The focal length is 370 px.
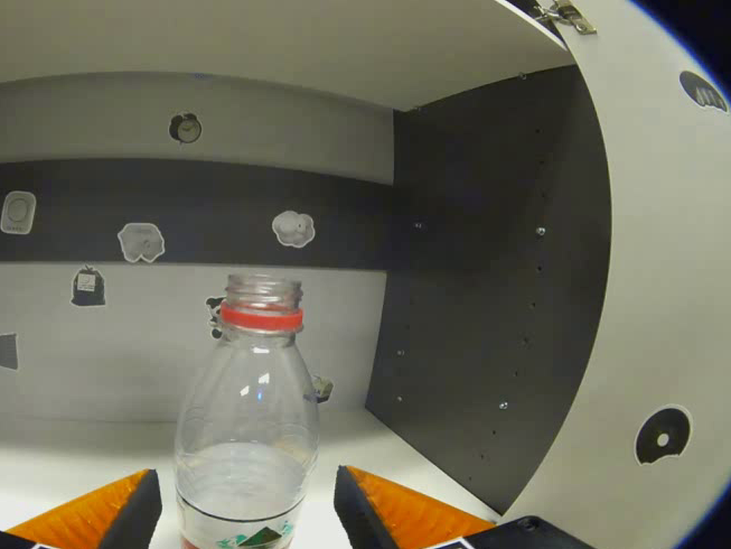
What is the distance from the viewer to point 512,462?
247 mm

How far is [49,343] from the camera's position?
246 millimetres

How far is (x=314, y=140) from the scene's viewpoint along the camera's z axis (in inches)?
14.73

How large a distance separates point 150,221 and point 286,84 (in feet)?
0.75

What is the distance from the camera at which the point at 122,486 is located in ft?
0.29

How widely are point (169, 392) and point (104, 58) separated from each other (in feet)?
1.35

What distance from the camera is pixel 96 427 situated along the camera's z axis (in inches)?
10.59

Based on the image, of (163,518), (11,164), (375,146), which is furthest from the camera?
(375,146)

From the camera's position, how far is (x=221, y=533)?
0.10 metres

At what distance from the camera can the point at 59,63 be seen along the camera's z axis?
0.645 feet

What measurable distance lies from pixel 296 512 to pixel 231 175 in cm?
33.1

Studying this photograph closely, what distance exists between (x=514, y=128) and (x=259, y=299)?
0.28 m

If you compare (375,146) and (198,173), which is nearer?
(198,173)

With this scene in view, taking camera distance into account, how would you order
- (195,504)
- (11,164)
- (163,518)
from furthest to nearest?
(11,164) > (163,518) > (195,504)

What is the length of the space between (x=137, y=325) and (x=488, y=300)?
1.100ft

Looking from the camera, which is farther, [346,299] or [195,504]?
[346,299]

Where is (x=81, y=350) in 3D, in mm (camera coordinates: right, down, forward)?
(-278, 85, 266)

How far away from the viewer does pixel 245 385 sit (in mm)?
108

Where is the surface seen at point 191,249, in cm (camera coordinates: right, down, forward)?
(-16.7, -3.0, 31.8)

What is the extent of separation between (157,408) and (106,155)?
315 mm

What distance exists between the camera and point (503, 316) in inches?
11.46

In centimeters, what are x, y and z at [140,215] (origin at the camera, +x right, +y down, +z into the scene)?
(-20.9, -6.9, 28.8)

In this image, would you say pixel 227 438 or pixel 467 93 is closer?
pixel 227 438
